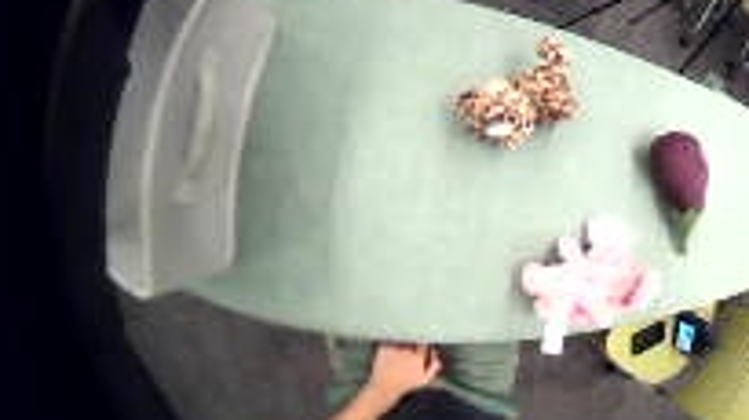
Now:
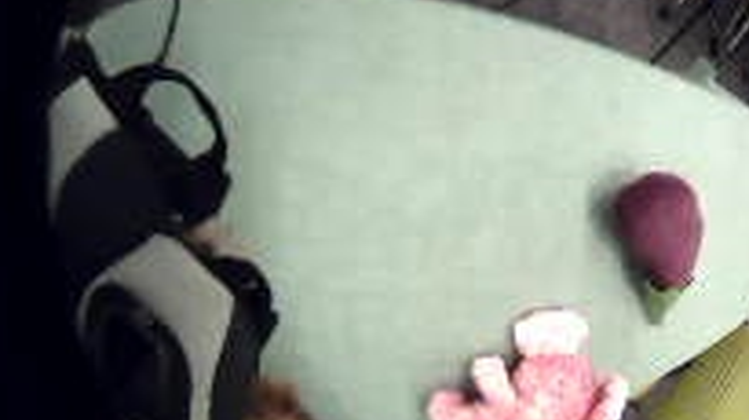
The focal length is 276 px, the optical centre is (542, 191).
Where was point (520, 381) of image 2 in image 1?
[595, 249]
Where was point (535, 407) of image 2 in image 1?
[606, 262]
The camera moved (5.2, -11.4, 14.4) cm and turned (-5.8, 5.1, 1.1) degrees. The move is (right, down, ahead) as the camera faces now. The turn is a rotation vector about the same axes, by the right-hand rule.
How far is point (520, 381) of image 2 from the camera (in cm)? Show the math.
Match in image 1: (595, 249)
Lens distortion: too large to triangulate
Estimated depth ≈ 19.0 cm
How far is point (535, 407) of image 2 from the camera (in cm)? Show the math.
Match in image 1: (606, 262)
Lens distortion: too large to triangulate
Estimated depth ≈ 17.4 cm
